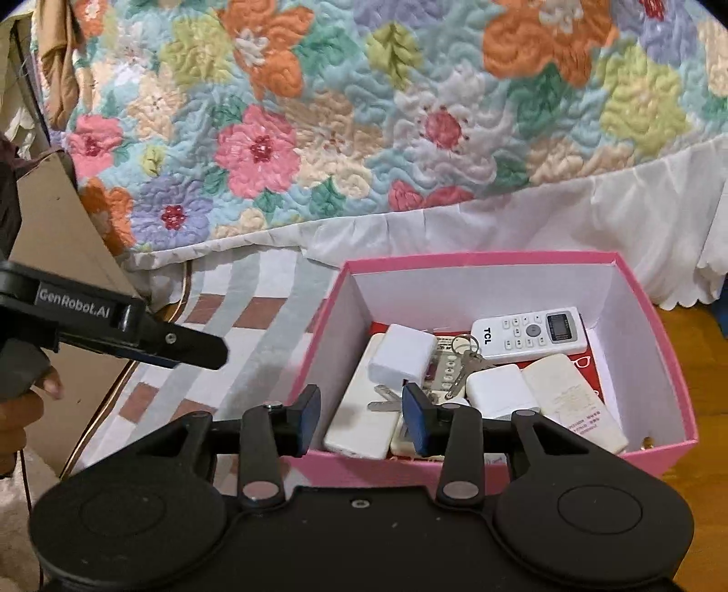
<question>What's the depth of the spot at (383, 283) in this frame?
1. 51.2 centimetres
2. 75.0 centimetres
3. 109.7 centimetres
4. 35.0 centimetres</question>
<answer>4.</answer>
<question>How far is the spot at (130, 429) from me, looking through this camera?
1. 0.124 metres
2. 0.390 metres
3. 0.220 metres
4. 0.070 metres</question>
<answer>2.</answer>
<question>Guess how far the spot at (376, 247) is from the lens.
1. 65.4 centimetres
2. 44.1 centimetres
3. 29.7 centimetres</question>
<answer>2.</answer>
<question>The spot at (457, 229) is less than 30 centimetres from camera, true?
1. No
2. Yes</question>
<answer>1.</answer>
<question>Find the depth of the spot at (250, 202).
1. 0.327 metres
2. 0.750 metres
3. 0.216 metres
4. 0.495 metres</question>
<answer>4.</answer>
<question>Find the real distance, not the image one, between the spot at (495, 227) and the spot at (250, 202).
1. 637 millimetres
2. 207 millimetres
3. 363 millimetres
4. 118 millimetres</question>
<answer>3.</answer>
